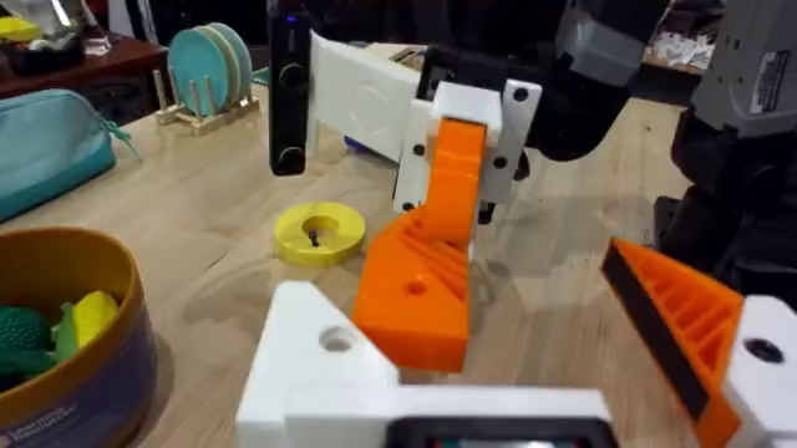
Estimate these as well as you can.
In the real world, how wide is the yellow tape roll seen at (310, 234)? roughly 8.5 centimeters
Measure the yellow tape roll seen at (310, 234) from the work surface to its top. roughly 1.8 centimeters
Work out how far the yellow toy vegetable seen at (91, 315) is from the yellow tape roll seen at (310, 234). roughly 19.3 centimeters
